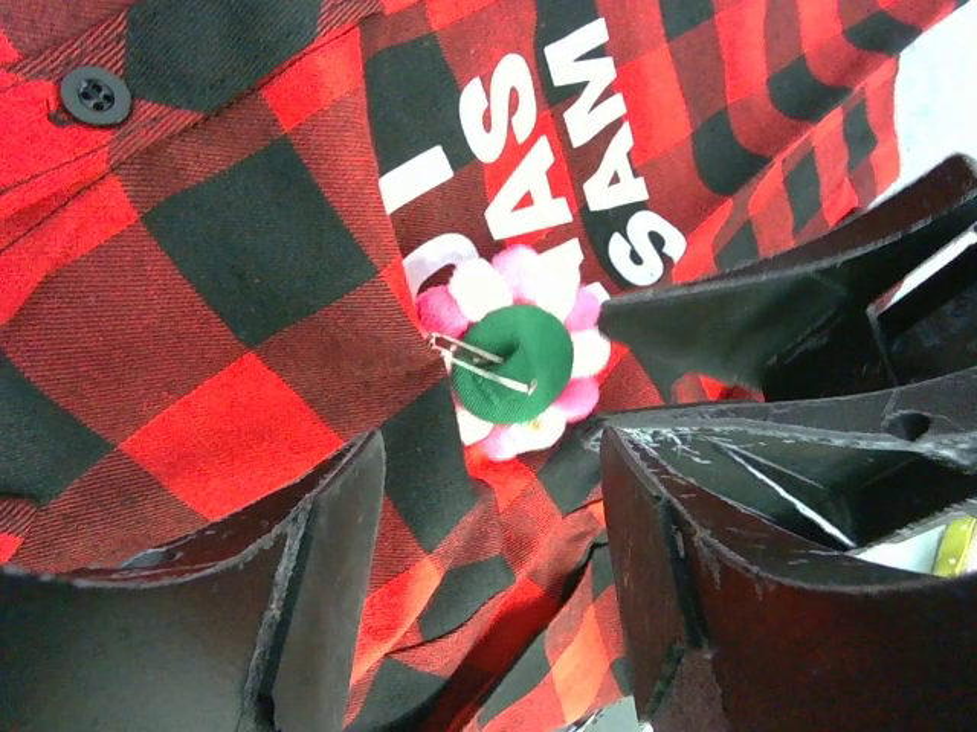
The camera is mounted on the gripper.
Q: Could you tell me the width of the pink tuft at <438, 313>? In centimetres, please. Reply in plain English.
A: Roughly 1.2 centimeters.
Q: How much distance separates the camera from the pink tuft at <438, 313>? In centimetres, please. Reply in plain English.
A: I'd estimate 17.6 centimeters.
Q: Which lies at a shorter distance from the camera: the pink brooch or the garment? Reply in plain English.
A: Looks like the garment.
